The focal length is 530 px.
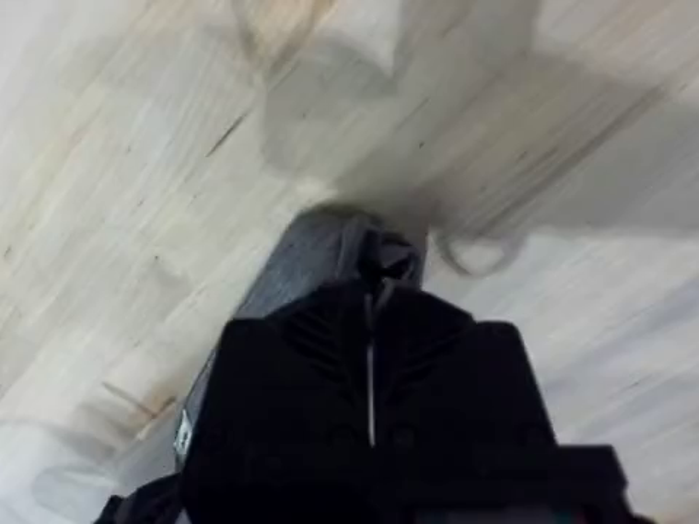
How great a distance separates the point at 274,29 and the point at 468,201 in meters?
0.130

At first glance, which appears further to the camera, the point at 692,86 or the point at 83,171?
the point at 83,171

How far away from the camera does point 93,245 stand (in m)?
0.335

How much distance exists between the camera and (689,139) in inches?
9.77

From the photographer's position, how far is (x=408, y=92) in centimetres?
25.9

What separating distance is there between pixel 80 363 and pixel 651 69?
395 millimetres

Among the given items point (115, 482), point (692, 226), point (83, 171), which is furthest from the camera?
point (115, 482)

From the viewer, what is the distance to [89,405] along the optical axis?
40.7 cm

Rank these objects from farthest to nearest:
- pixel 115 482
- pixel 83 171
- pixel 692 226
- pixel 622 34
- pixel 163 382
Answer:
pixel 115 482, pixel 163 382, pixel 83 171, pixel 692 226, pixel 622 34

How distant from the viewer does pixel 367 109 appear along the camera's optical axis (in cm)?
26.7

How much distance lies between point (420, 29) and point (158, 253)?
0.201 meters

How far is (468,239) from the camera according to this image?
0.292m

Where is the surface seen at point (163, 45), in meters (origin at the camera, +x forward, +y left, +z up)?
(0.268, 0.093, 0.108)

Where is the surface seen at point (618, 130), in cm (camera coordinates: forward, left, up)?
(25.2, -12.9, 6.4)

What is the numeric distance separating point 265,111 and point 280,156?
0.080 ft

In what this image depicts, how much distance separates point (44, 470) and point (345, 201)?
14.37 inches

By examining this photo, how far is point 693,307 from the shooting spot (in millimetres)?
290

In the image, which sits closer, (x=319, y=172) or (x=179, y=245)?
(x=319, y=172)

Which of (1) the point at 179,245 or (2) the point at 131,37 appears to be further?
(1) the point at 179,245

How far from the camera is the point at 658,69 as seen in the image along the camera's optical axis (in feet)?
0.773

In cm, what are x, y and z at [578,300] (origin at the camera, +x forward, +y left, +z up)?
(29.9, -13.0, -2.2)

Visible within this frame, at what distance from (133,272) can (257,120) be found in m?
0.134

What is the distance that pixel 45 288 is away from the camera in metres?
0.358
